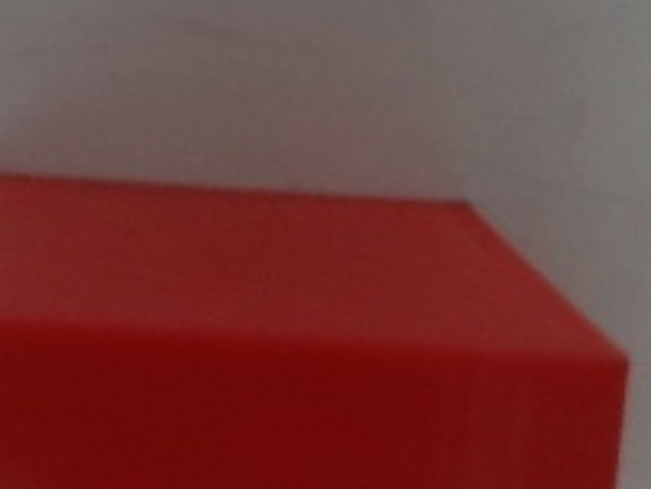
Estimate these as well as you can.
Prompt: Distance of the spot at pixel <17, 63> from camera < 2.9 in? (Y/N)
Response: N

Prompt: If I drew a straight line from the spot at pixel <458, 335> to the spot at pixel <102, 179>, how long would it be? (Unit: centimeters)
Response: 5.2 cm

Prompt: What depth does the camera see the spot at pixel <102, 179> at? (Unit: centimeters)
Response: 14.6 cm

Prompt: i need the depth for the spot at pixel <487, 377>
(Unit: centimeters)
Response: 10.2 cm

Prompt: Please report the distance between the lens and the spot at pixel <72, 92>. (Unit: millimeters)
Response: 144 mm

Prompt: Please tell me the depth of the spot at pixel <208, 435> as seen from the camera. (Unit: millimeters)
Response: 99 mm

